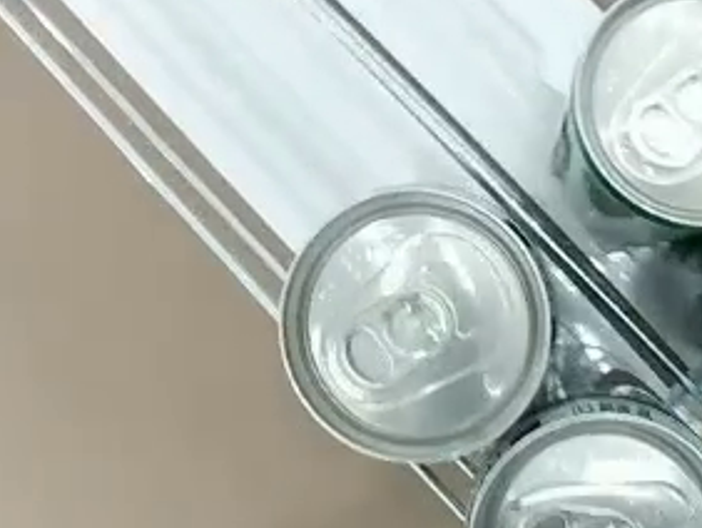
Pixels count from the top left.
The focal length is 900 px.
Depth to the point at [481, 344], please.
6.6 inches

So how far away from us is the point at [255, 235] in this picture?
13.0 inches

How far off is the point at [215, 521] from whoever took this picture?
13.2 inches

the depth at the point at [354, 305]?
6.9 inches

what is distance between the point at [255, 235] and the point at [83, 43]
4.2 inches

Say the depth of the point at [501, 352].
6.6 inches

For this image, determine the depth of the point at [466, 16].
12.2 inches

